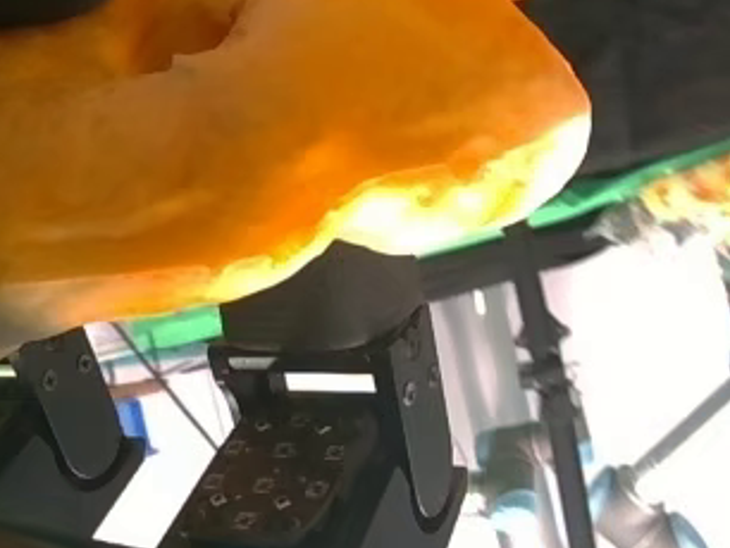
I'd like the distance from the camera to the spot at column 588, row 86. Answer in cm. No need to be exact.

85 cm

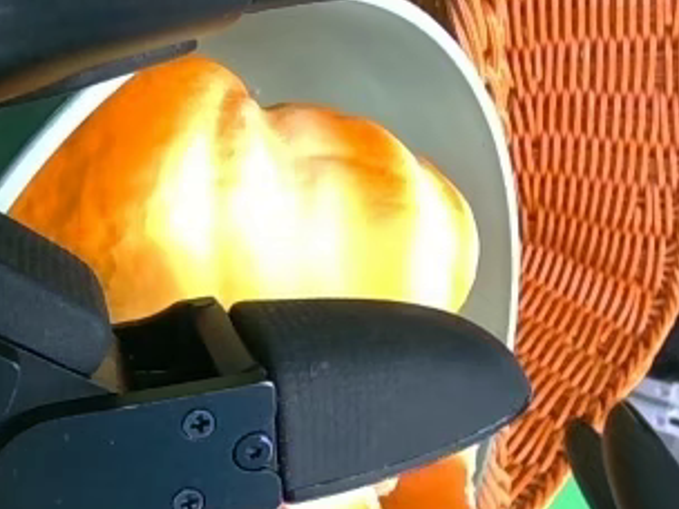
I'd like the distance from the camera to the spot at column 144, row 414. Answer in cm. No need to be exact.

8 cm

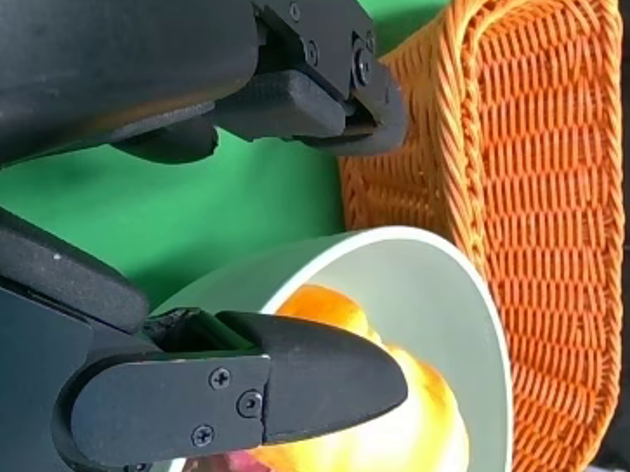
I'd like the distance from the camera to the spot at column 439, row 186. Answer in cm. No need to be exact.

28 cm

